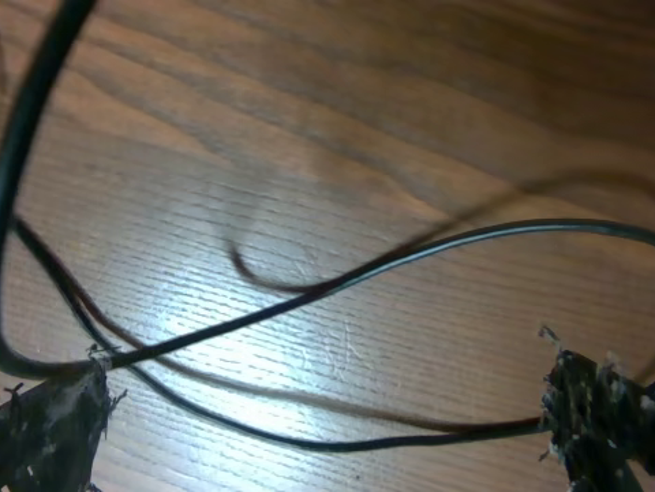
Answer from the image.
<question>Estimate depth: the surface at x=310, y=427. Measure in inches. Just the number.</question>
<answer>8.2</answer>
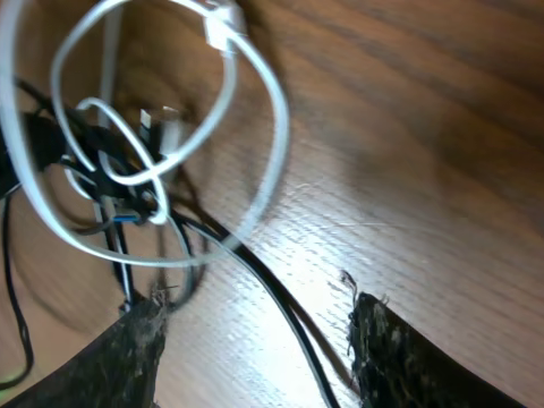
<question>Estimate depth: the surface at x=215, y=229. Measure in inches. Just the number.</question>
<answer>6.9</answer>
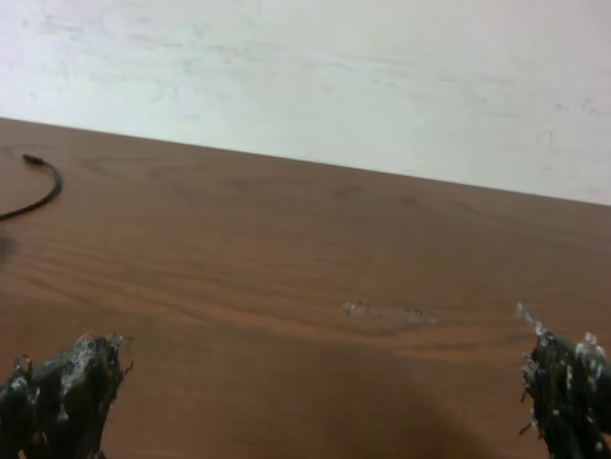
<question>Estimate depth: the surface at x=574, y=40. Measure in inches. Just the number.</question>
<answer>18.9</answer>
